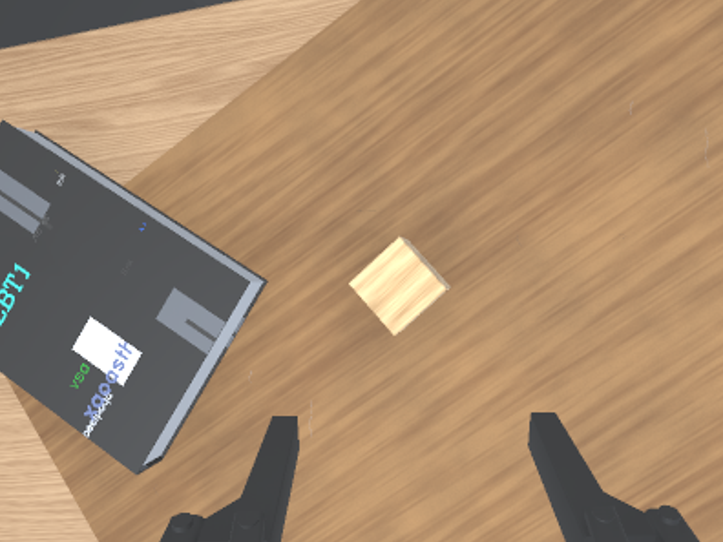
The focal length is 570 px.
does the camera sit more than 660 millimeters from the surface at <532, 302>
no
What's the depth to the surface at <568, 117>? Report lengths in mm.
297 millimeters
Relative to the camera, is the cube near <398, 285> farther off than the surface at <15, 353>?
no
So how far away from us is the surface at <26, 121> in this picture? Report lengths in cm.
37 centimeters
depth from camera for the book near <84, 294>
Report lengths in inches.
13 inches
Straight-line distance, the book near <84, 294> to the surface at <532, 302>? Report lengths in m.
0.25 meters
